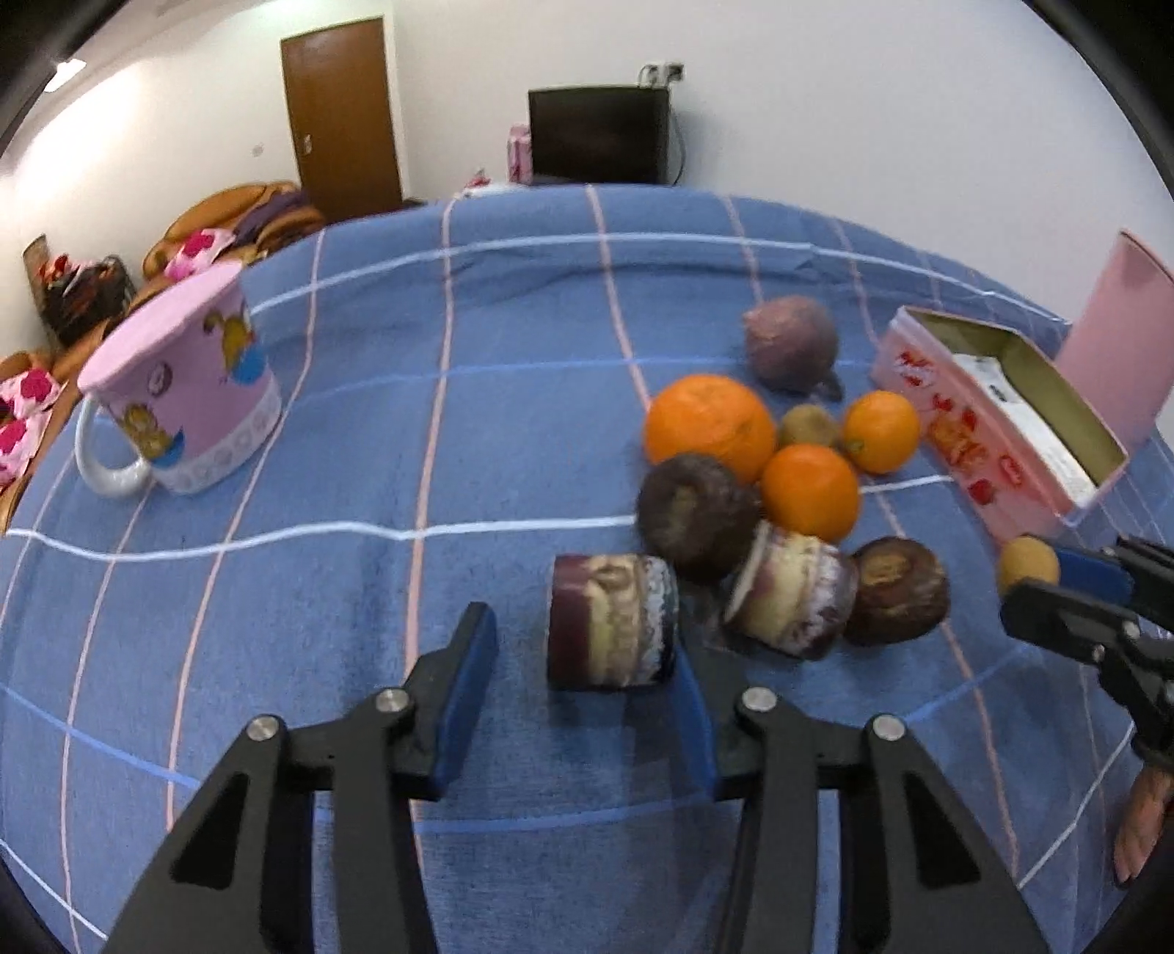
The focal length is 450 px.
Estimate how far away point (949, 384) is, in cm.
15.8
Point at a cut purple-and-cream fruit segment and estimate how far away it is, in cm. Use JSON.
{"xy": [611, 622], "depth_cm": 9.7}
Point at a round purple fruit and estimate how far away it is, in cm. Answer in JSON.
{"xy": [791, 342], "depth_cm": 17.3}
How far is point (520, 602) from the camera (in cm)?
13.0
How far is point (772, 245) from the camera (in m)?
0.233
